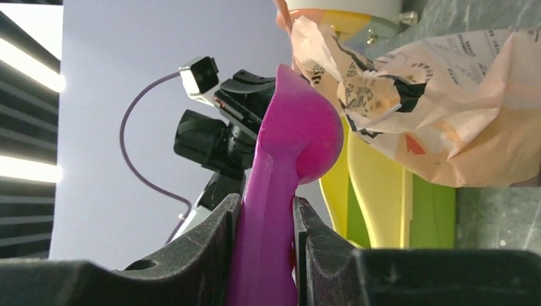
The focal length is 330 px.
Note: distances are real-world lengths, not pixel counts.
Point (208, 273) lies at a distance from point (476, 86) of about 229 millimetres.
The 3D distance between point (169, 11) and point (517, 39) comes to 938 millimetres.
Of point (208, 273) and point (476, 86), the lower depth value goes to point (208, 273).
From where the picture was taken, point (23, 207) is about 2624 millimetres away.
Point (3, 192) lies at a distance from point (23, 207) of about 237 millimetres.
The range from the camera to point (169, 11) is 970 millimetres.
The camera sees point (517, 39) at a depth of 227 millimetres.
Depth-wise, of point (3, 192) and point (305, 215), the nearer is point (305, 215).
